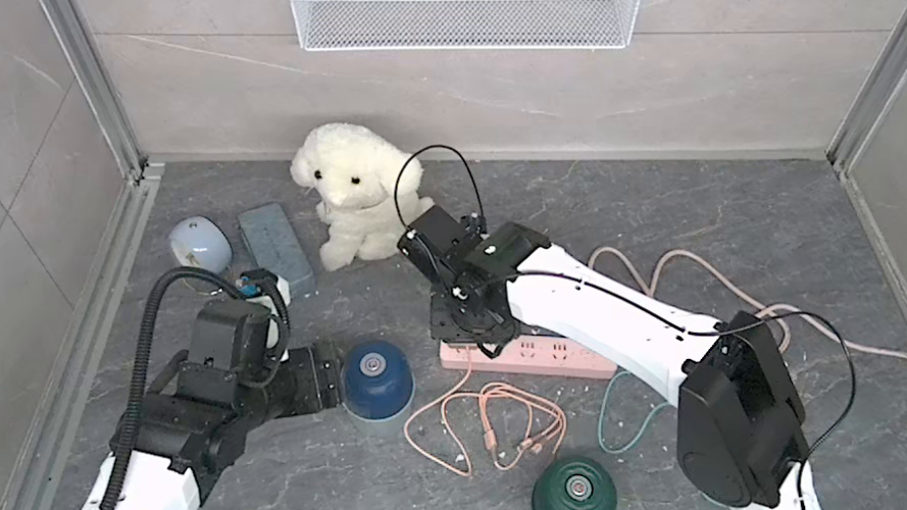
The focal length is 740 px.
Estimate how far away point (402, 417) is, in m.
0.884
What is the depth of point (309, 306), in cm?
105.8
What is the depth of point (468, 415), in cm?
94.6
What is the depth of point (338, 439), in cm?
92.7
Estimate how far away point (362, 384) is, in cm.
84.9
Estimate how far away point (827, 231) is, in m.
1.142
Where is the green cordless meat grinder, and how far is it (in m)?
(575, 500), 0.765 m
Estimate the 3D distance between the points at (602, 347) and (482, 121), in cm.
66.0
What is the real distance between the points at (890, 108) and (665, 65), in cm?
36.4
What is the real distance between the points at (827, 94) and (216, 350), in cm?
102.4
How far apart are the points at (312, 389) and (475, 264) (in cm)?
20.5
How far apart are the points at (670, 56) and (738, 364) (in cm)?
64.2
